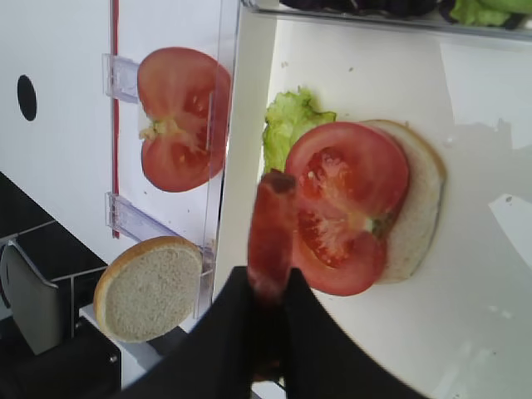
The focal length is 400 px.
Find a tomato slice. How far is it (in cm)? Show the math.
Position in the image: (350, 168)
Edge pixels: (347, 122), (347, 294)
Span in pixels = 294 - 122 = 172 px
Physical span: about 9.1 cm
Depth = focal length * physical span / span in pixels = 400 * 9.1 / 172 = 21.2 cm
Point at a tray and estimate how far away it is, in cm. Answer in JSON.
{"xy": [450, 328], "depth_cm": 21.2}
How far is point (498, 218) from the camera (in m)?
0.187
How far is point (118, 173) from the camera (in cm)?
41.0
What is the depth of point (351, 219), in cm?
20.7
